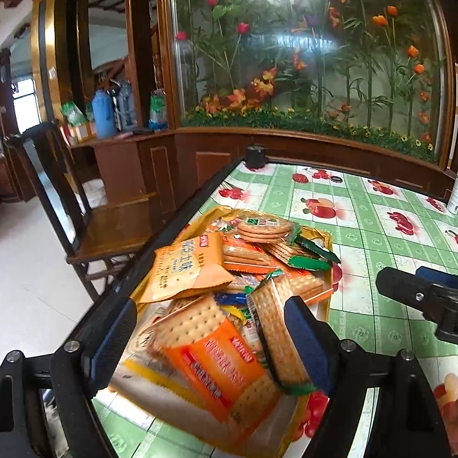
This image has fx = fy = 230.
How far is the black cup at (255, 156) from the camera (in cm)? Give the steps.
True size ≈ 6.6 cm
Opposite edges: (243, 160), (266, 153)
Apparent size = √((266 - 243)² + (160 - 153)²) = 24 px
Depth = focal length × true size / apparent size = 230 × 6.6 / 24 = 63.2 cm
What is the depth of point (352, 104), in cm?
94.8
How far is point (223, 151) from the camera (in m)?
1.307
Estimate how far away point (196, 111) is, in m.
1.278
